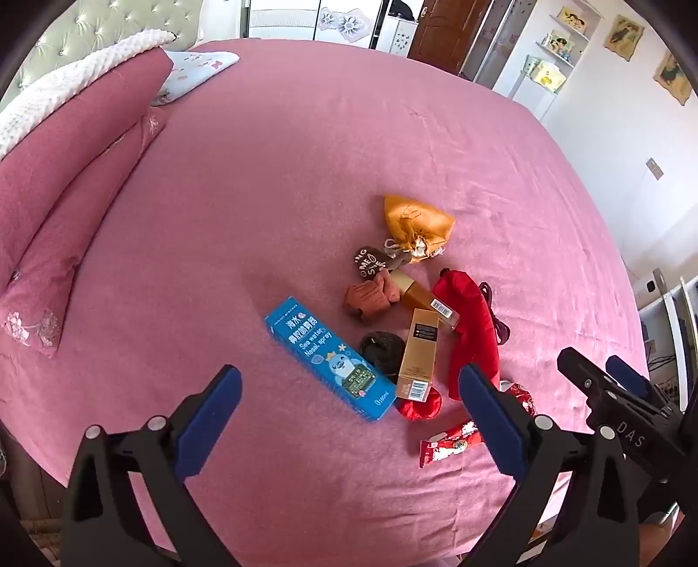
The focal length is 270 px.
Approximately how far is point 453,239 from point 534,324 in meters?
0.22

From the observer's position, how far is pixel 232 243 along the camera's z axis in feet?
1.24

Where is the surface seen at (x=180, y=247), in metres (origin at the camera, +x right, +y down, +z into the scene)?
(-0.266, -0.069, 0.357)

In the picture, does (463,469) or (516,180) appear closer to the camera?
(463,469)

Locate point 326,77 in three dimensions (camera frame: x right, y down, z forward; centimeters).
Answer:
(-8.1, -73.0, 69.7)

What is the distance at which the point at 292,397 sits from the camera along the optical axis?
0.982 ft

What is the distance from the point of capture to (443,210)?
1.571 feet

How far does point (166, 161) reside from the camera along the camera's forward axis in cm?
42.8

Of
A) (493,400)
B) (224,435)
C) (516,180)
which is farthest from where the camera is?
(516,180)

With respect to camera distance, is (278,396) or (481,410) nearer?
(481,410)

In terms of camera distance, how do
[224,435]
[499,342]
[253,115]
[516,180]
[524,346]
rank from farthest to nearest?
[516,180], [253,115], [524,346], [499,342], [224,435]

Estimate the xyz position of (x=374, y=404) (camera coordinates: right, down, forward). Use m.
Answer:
(0.026, 0.122, 0.271)

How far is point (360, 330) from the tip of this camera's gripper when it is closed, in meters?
0.22

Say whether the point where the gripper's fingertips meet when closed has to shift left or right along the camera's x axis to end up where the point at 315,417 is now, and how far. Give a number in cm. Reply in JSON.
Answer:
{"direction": "left", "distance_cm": 4.1}

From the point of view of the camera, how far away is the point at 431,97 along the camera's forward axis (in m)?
0.75

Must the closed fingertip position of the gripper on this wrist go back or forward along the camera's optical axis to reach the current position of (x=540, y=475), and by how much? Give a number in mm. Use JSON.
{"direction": "back", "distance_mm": 86}

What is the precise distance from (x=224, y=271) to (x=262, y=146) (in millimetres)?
299

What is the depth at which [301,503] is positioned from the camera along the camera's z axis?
9.30 inches

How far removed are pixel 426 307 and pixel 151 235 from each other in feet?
1.49

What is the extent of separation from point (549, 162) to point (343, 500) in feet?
4.02

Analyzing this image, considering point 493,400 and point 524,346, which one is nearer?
point 493,400

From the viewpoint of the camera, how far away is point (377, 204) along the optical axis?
1.499 ft

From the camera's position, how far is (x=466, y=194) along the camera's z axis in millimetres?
519

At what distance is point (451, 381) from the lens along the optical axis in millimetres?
327

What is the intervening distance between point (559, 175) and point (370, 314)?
1.00 metres

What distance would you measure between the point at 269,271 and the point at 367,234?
6.53 inches

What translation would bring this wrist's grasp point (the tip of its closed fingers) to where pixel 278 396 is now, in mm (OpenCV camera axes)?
(-86, 91, 166)
